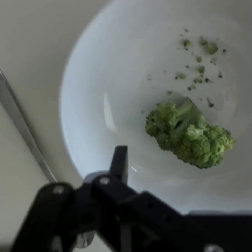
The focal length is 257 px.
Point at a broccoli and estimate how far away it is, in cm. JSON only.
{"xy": [202, 143], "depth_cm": 18.2}
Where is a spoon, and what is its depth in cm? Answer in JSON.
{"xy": [15, 112], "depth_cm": 22.0}
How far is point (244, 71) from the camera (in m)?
0.197
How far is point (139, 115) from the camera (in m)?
0.213
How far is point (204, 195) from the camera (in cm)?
23.0
